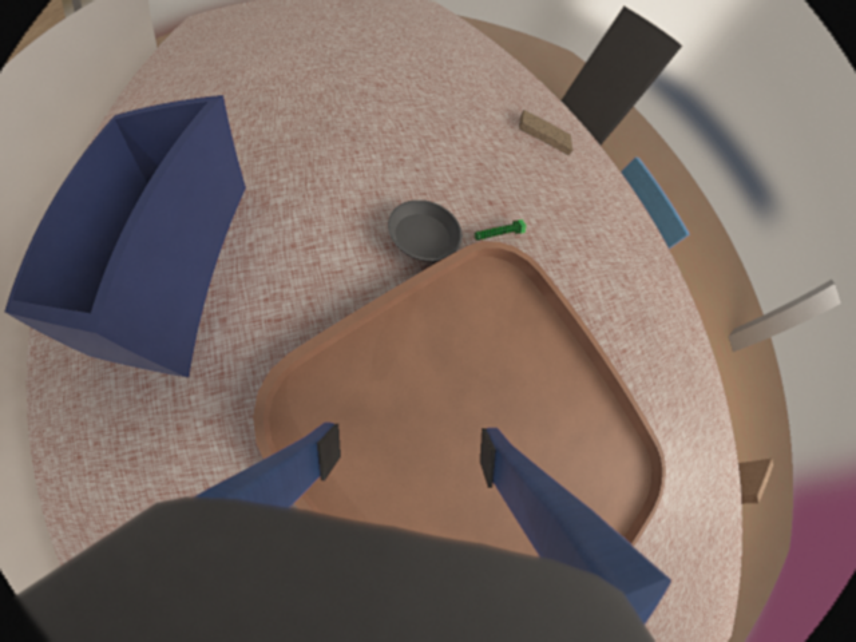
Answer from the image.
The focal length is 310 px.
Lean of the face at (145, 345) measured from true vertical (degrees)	0
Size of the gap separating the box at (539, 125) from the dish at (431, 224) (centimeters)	21
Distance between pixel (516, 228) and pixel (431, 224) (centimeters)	7
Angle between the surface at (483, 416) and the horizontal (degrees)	0
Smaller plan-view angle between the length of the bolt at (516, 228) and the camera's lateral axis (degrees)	26
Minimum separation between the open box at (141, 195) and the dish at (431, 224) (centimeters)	12
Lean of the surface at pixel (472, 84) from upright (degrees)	90
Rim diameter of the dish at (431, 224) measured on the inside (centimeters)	5
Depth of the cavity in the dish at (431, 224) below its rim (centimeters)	1
